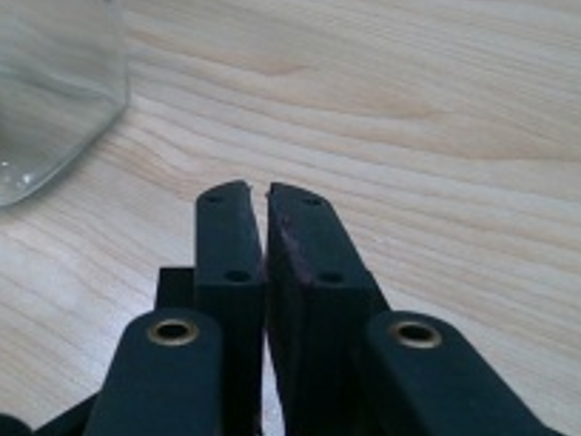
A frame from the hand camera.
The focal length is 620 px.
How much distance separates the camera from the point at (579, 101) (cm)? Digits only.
24
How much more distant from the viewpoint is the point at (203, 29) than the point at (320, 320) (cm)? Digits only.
17
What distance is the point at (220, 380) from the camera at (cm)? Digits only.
6
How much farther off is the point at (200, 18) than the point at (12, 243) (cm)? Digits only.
9
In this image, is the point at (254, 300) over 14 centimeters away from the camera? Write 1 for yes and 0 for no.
0
